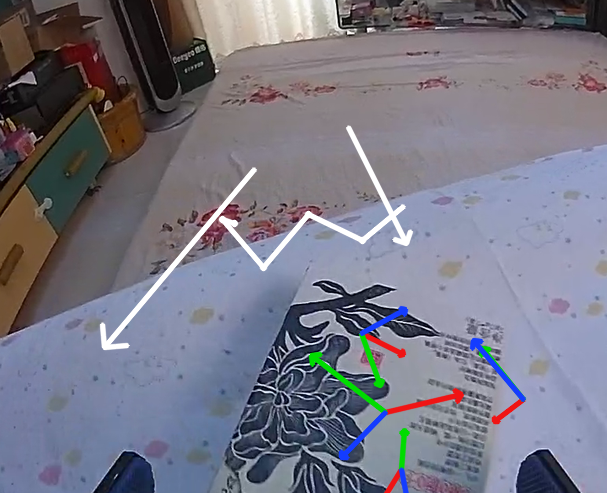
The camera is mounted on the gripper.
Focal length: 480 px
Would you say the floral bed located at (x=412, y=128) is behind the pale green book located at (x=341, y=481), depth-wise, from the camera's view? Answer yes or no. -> Yes
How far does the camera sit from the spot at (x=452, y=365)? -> 13.8 cm
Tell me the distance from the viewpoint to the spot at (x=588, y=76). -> 153.4 cm
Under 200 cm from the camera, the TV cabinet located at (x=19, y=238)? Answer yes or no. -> Yes
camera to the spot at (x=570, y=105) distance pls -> 138.2 cm
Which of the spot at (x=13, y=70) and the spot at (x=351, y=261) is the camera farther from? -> The spot at (x=13, y=70)
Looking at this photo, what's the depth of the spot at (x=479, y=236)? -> 19.5 cm
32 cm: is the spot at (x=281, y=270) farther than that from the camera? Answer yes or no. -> No
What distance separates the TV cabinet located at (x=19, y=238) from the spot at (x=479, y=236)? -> 145.8 cm
